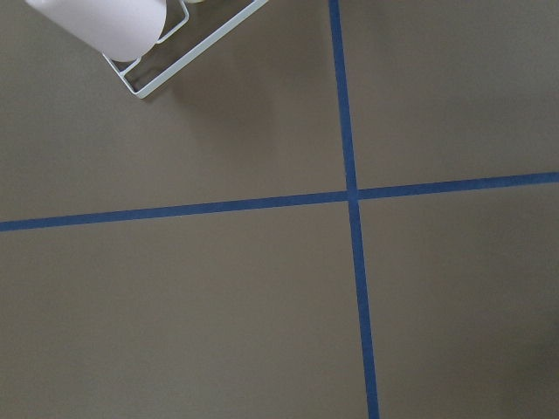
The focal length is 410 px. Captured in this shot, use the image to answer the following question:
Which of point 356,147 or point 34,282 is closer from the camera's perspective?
point 356,147

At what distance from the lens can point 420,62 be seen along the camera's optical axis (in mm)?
390

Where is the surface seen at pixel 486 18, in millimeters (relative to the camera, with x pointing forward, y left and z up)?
(385, -197, 184)

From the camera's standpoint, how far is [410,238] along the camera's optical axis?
15.09 inches

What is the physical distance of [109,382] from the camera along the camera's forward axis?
0.408 m

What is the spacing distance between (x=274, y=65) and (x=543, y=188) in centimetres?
27.9

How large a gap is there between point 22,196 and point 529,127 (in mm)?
510

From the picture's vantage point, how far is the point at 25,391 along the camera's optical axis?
16.41 inches

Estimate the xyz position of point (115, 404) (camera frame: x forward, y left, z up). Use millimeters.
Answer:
(406, 165, -193)

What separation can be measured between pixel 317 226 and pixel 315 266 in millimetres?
39

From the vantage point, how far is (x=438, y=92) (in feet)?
1.268

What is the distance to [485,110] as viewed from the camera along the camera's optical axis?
38.1 cm

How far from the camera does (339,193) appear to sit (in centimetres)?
39.2

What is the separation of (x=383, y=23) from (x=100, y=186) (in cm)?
32.7

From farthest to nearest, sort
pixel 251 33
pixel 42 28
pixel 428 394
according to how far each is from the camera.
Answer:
pixel 42 28, pixel 251 33, pixel 428 394

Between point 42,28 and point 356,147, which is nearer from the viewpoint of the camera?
point 356,147

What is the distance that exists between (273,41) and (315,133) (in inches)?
4.06

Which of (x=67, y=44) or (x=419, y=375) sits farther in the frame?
(x=67, y=44)

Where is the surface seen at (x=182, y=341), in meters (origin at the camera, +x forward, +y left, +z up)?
(0.402, 0.096, -0.129)

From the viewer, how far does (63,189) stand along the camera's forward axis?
423mm

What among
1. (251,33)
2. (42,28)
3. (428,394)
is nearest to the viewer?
(428,394)

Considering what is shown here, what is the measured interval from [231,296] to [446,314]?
20.4 centimetres

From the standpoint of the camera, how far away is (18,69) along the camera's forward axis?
436mm
